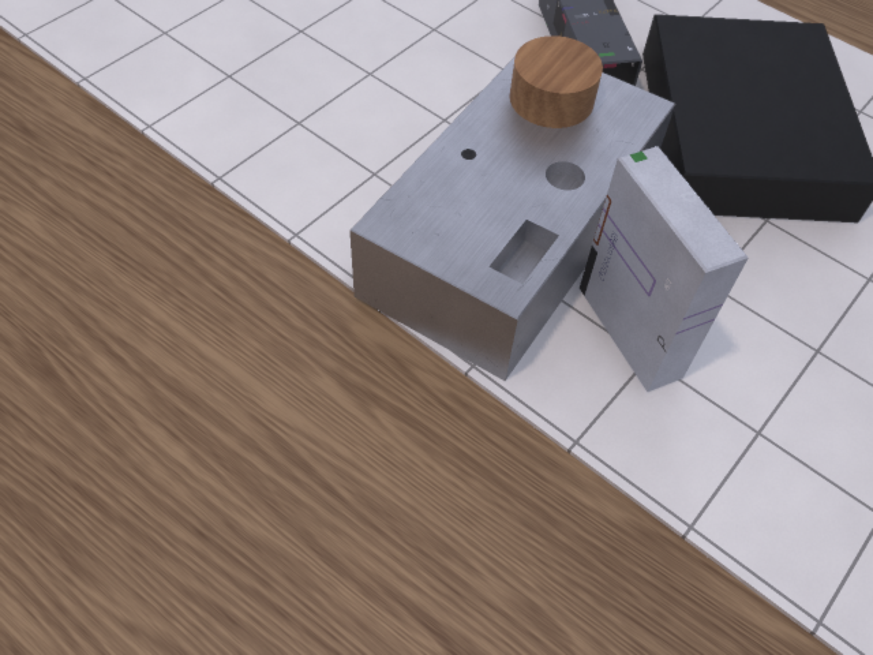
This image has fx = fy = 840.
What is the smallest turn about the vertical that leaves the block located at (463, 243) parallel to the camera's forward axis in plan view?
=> 30 deg
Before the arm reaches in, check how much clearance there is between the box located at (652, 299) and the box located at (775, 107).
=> 4.8cm
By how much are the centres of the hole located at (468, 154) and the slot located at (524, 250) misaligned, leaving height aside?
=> 5.4cm
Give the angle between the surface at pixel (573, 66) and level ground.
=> 0 deg
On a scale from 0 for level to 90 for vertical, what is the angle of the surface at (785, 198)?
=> 90 deg
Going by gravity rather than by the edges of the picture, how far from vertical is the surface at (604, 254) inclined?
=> 0 deg
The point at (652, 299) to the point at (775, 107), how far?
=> 14.9cm
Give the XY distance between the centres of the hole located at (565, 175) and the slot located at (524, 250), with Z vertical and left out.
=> 4.4cm
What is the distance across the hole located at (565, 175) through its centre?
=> 1.6cm
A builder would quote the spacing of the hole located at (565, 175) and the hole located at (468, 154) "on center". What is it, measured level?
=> 4.0cm
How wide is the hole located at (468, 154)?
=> 0.6cm
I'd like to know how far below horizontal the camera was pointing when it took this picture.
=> 56 deg
